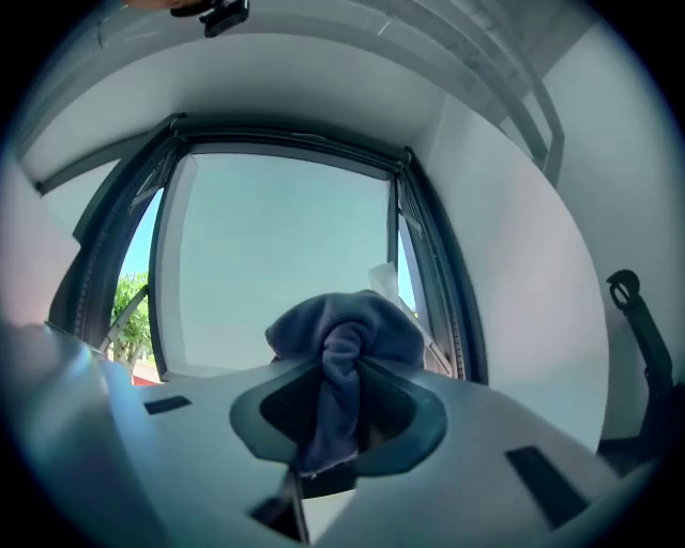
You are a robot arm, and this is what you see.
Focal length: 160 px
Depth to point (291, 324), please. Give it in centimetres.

10.5 centimetres

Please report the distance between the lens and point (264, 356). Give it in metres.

0.446 metres

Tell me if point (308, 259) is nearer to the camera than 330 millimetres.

no

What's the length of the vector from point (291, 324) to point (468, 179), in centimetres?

52.4 centimetres

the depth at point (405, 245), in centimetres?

57.5 centimetres

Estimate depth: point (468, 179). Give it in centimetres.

33.5 centimetres

